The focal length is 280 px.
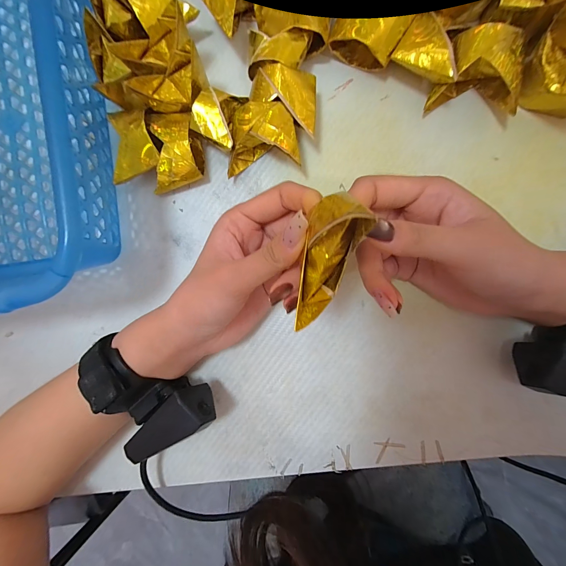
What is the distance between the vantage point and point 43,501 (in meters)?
0.211

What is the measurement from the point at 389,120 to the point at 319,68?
7.1 cm

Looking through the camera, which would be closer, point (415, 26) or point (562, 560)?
point (415, 26)

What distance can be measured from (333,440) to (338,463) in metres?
0.017

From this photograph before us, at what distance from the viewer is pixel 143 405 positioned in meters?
0.199

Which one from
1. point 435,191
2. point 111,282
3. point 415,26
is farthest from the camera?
point 111,282

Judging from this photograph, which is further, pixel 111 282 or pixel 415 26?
pixel 111 282

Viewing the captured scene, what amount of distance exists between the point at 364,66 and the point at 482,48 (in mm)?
77

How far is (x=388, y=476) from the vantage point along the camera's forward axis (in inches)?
12.34

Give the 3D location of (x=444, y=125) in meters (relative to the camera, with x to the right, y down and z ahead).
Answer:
(0.123, -0.120, 0.211)

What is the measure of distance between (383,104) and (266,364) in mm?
227

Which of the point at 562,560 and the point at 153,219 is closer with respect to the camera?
the point at 153,219

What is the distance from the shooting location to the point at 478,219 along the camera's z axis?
5.79 inches

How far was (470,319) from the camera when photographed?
0.677 ft

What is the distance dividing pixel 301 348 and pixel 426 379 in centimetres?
10.0

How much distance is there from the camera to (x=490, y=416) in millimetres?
210

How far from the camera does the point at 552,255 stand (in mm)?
152

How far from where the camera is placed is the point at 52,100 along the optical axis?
156 millimetres

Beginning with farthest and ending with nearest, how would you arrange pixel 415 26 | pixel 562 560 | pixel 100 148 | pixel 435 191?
pixel 562 560 → pixel 100 148 → pixel 415 26 → pixel 435 191

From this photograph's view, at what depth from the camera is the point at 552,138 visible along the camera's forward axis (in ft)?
0.664

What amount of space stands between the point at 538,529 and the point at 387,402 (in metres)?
1.264

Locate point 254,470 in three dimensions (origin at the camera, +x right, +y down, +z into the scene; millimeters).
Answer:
(-24, 156, 230)

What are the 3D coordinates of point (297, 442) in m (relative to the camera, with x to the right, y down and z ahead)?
(0.012, 0.131, 0.227)
